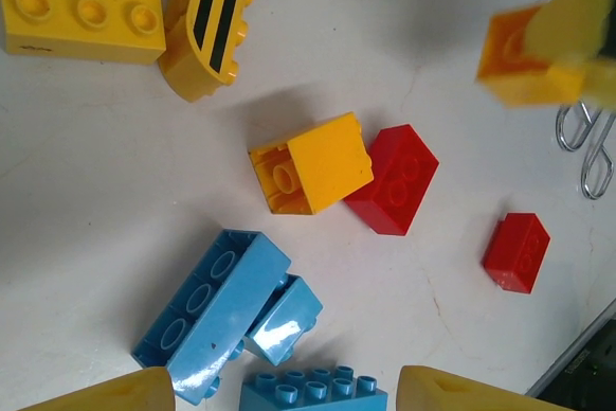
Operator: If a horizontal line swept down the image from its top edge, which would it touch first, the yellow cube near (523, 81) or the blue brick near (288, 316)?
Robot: the yellow cube
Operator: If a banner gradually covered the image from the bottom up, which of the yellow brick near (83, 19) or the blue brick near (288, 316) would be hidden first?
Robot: the blue brick
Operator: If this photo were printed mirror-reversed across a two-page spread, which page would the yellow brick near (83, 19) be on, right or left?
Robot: right
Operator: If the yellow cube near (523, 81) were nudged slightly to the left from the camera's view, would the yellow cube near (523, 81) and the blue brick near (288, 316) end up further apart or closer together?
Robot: closer together
